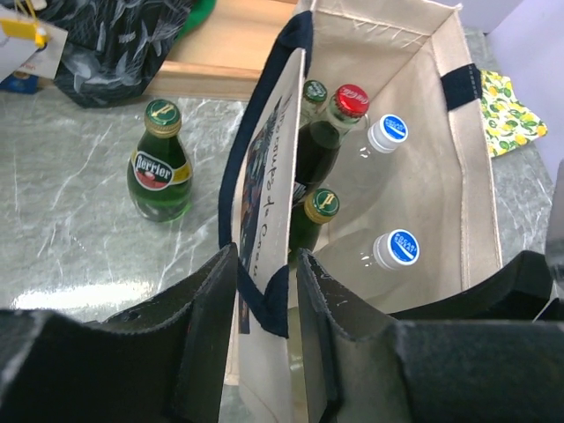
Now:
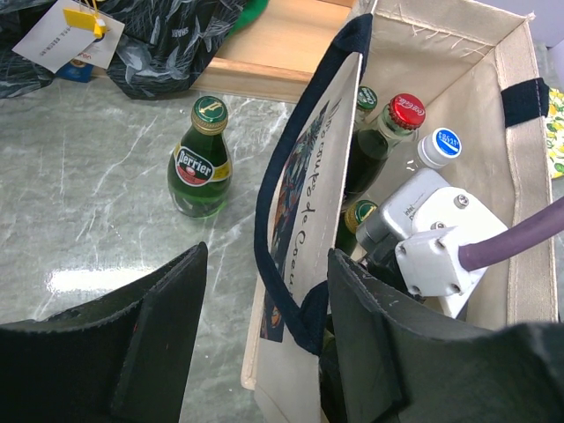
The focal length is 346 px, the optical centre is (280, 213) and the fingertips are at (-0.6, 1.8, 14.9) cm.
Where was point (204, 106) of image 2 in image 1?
[156, 110]
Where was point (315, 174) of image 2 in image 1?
[273, 168]
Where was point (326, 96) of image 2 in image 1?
[277, 92]
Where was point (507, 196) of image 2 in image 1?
[454, 174]
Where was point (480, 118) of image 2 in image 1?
[425, 103]
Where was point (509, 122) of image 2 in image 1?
[450, 105]
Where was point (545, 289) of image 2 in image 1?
[491, 254]
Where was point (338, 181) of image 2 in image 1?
[290, 173]
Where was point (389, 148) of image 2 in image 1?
[340, 137]
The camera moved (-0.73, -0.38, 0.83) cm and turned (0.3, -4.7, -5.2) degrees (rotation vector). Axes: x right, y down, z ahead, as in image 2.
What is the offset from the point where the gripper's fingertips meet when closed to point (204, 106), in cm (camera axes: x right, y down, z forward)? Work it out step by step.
Match in image 1: (156, 110)
Lens distortion: small
Without the rotation = (156, 110) rotated by (-0.3, 4.7, 5.2) degrees = (197, 105)
Disparity in x = 197 - 204 = -7 px, too small to triangulate
Estimated depth ≈ 26.2 cm
Right of the camera = (x - centre x) * depth / focal length = (204 - 280) * 26.2 / 346 = -5.8 cm
Down from the camera = (y - centre y) * depth / focal length = (106 - 213) * 26.2 / 346 = -8.1 cm
Offset = (right, down, depth) - fingertips = (-5.8, -8.1, 26.2) - (-0.6, 1.8, 14.9) = (-5.2, -9.9, 11.3) cm
If I closed now, would that point be between the fingertips? no
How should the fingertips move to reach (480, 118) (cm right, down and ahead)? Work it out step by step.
Match in image 1: (425, 103)
Lens distortion: small, but the point shifts too little to triangulate reliably
Estimated depth ≈ 31.2 cm
Right of the camera ≈ 18.3 cm
Down from the camera ≈ -8.7 cm
Offset = (right, down, depth) - fingertips = (18.3, -8.7, 31.2) - (-0.6, 1.8, 14.9) = (18.9, -10.5, 16.3) cm
If I closed now, would that point be between the fingertips? no
